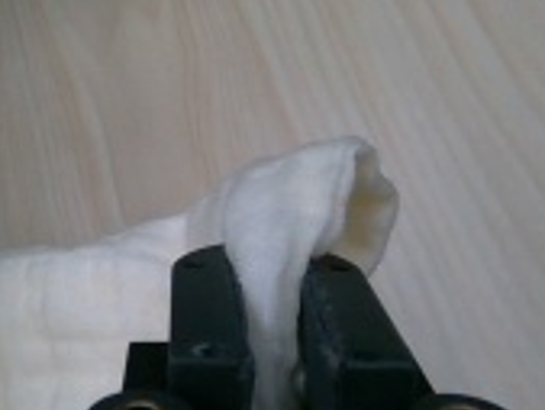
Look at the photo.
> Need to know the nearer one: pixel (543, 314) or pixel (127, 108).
pixel (543, 314)
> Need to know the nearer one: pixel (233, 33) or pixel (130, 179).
pixel (130, 179)
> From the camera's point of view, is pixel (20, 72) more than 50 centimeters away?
no
